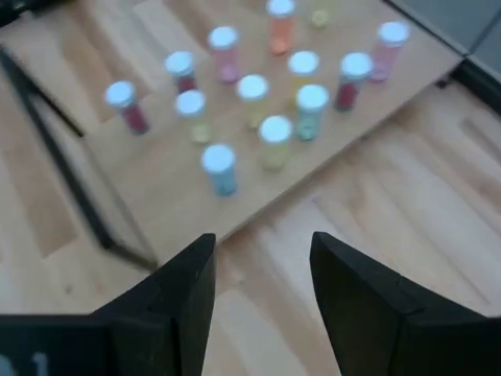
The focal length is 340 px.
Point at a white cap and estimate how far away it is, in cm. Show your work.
Location: (222, 38)
Edges: (208, 38), (237, 38)
Size in the image = 237 − 208 = 29 px
Real size ≈ 3.1 cm
Distance = focal length × real size / size in the image = 340 × 3.1 / 29 = 36.3 cm
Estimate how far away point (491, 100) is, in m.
0.404
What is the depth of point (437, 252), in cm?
34.9
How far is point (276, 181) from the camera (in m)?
0.347
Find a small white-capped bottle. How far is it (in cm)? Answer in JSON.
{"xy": [276, 125], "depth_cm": 29.8}
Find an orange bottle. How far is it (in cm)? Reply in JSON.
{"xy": [281, 17], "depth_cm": 37.1}
